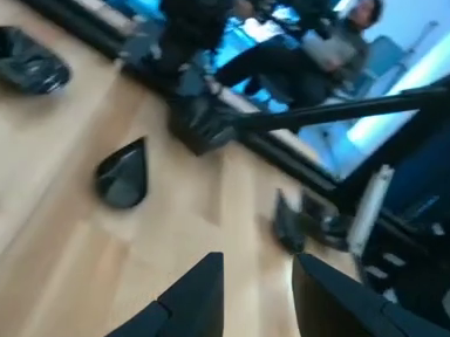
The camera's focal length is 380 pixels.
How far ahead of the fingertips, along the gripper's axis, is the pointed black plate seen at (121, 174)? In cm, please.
23.6 centimeters more.
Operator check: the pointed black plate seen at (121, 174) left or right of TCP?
The pointed black plate seen at (121, 174)? left.
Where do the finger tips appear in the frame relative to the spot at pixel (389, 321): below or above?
The finger tips appear above the spot at pixel (389, 321) in the frame.
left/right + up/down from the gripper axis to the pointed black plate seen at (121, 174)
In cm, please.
Go 10.6 centimeters to the left and 3.6 centimeters down.
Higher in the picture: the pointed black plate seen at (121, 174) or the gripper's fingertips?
The pointed black plate seen at (121, 174) is higher in the picture.
